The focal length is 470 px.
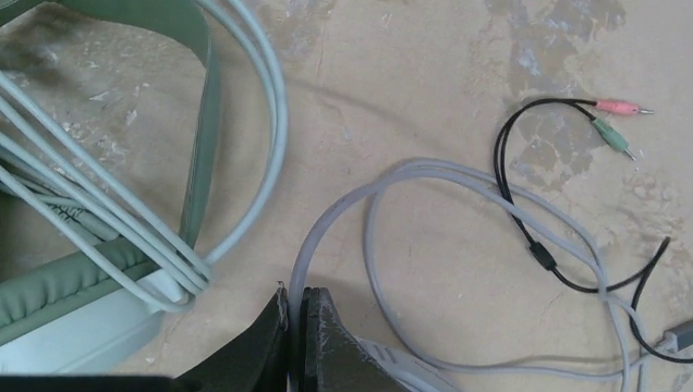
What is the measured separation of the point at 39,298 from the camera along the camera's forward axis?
0.158 m

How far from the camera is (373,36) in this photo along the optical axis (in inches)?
11.34

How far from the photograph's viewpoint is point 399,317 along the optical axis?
0.304 m

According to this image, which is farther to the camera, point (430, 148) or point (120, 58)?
point (430, 148)

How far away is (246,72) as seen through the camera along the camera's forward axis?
0.266 metres

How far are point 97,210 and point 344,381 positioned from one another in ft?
0.458

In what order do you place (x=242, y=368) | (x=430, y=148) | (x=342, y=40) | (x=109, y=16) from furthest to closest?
(x=430, y=148)
(x=342, y=40)
(x=109, y=16)
(x=242, y=368)

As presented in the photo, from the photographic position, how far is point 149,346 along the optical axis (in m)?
0.257

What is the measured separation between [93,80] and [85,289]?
12.4 centimetres

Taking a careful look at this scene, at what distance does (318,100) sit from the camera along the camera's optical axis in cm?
28.0

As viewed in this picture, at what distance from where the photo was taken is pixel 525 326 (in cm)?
33.5

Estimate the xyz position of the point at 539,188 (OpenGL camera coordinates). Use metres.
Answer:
(0.135, 0.005, -0.332)

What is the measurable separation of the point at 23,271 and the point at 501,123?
298mm

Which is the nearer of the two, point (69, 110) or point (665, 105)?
point (69, 110)

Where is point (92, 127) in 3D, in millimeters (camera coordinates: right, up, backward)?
(-134, 36, -242)

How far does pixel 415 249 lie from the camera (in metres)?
0.305

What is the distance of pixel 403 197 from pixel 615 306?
19.9 centimetres
